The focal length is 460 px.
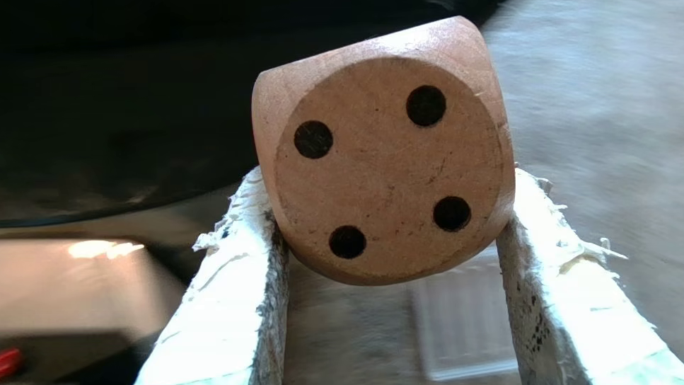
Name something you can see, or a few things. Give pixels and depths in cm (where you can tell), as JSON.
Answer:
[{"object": "blurred pale ribbed rectangle", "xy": [465, 329], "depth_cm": 70.0}, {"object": "pale beige die", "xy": [387, 158]}]

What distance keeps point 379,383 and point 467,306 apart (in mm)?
181

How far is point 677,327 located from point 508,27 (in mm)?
562

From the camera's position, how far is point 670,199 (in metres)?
0.735

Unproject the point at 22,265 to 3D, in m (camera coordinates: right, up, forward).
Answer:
(-0.505, -0.116, 0.726)

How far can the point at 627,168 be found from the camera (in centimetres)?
74.5

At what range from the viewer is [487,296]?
2.324 feet

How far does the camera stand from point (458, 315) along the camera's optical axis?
70.4 centimetres

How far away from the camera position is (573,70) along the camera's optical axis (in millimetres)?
776

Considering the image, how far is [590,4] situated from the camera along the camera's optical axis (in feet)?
2.623

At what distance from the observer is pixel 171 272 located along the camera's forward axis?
28.54 inches

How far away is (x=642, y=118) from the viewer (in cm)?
76.1

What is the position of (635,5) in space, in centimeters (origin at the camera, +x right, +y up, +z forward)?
(52.2, 33.2, 80.0)

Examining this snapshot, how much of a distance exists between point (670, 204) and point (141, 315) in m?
0.872

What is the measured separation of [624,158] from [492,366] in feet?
1.336
